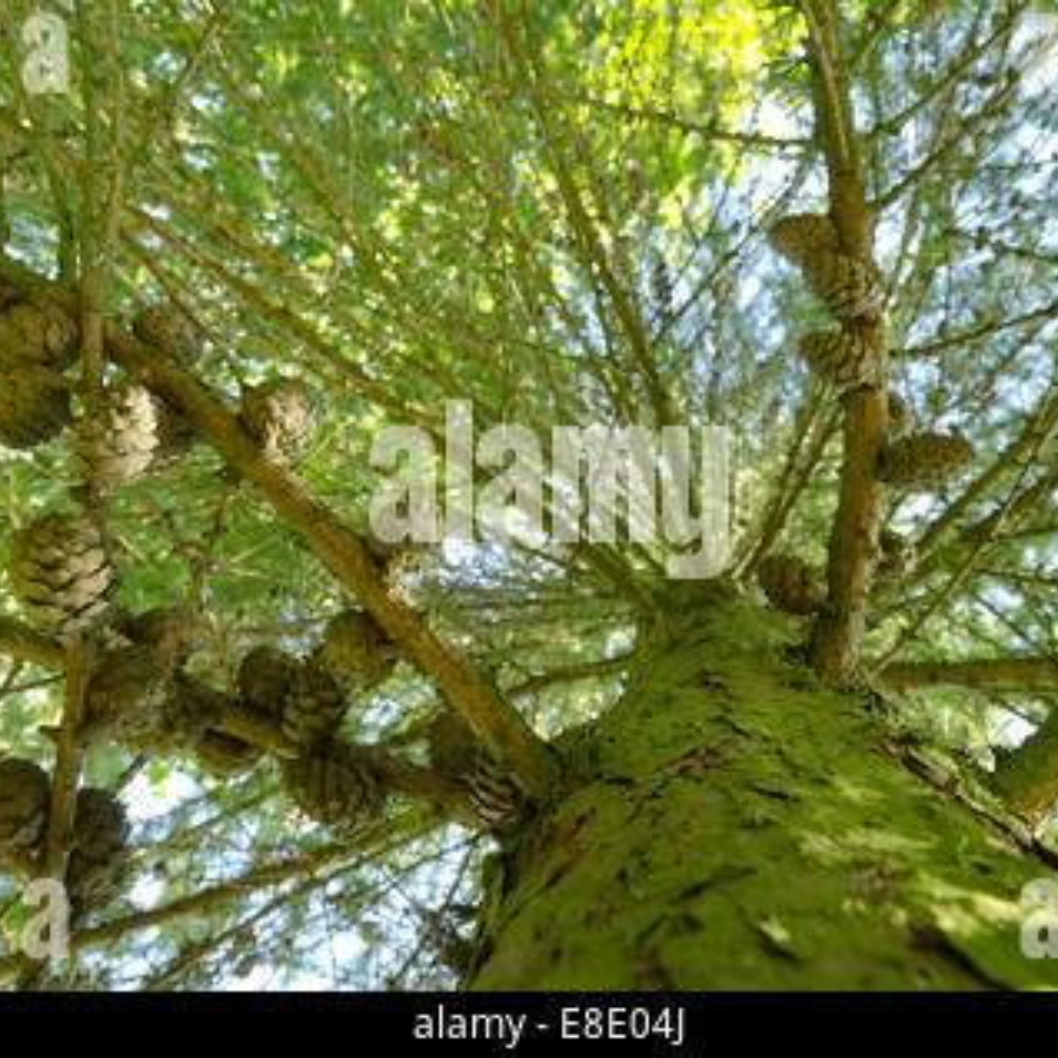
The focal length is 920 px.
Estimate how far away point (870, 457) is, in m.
0.336
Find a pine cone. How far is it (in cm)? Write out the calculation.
Location: (61, 573)
Endpoints: (44, 517), (78, 633)
Size in pixels = sqrt((78 - 44)**2 + (633 - 517)**2) = 121 px
True size ~ 3.0 cm
Depth = focal length * true size / size in pixels = 920 * 3.0 / 121 = 22.8 cm
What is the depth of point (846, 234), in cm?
33.5
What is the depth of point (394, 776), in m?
0.290
